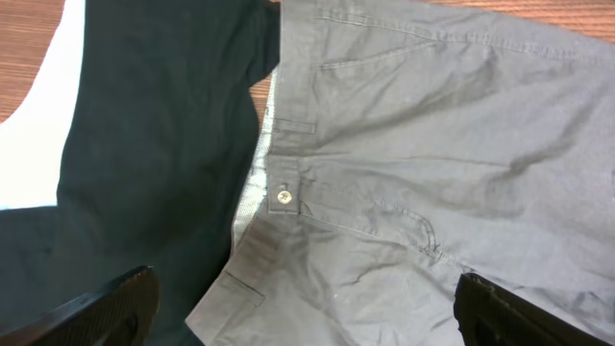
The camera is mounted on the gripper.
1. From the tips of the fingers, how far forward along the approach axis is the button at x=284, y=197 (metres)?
0.250
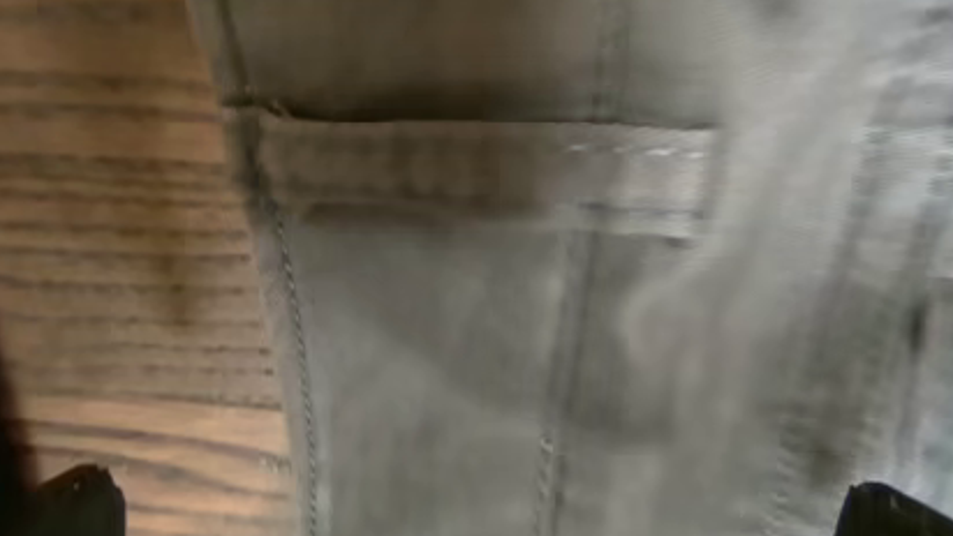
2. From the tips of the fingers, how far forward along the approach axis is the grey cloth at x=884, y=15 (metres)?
0.027
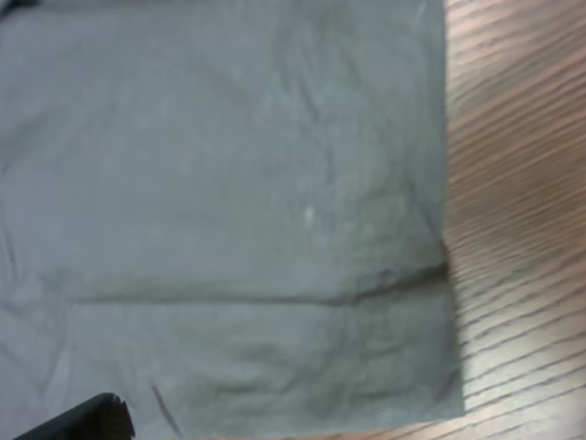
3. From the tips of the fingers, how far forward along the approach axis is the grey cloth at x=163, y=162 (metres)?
0.184
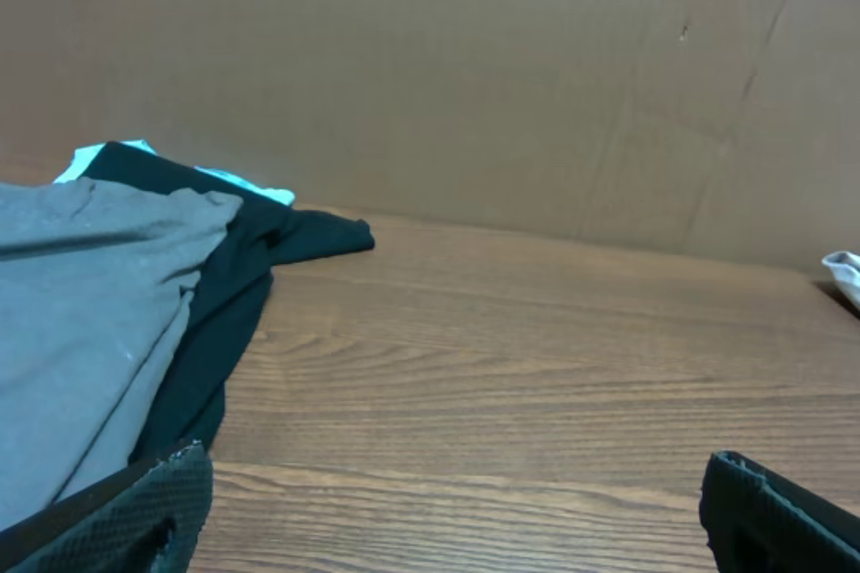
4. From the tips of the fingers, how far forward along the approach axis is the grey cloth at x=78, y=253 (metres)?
0.268
